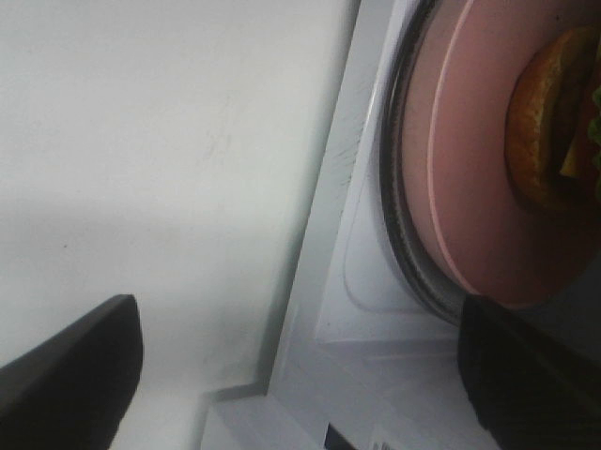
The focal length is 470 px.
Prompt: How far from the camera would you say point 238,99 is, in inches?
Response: 9.6

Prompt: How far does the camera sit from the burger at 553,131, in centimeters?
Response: 26.5

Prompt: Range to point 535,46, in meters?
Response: 0.277

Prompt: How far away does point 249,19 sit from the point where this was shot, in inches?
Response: 9.4

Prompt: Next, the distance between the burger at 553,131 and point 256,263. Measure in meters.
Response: 0.183

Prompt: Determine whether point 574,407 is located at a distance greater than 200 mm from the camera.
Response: Nope

